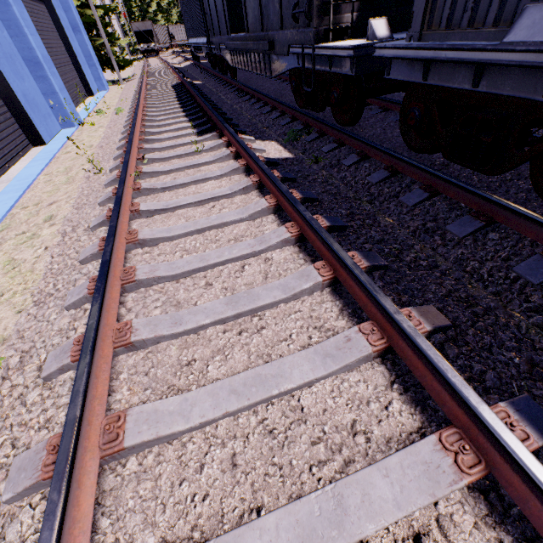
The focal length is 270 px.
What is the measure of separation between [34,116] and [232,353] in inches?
389

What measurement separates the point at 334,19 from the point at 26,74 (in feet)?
29.8

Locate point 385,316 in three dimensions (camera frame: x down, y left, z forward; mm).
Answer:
(325, -826, 1969)

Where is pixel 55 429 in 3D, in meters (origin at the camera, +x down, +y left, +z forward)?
(1.04, 1.42, 1.79)

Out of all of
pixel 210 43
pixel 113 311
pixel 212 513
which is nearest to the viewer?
pixel 212 513

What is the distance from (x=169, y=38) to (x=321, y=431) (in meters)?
82.7

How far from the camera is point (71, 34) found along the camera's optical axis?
14.3 metres

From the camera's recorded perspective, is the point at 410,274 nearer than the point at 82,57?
Yes

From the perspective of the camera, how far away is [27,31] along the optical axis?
779cm

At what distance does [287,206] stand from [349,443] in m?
2.53

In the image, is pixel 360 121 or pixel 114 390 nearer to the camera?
pixel 114 390

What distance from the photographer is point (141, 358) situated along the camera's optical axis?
85.1 inches

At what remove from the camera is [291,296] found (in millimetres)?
2420

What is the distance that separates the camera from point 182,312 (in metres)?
2.38

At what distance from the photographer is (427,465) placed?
4.55 feet

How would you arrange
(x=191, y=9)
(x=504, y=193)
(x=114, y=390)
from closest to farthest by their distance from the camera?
1. (x=114, y=390)
2. (x=504, y=193)
3. (x=191, y=9)

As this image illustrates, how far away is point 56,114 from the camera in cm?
904

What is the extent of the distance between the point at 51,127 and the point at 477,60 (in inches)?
434

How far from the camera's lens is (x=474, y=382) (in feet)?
5.78

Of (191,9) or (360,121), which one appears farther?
(191,9)

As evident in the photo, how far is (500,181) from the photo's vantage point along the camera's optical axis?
11.8 ft

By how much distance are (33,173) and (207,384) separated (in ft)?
23.0

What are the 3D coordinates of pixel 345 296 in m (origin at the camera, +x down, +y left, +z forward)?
(0.22, -0.66, 2.41)
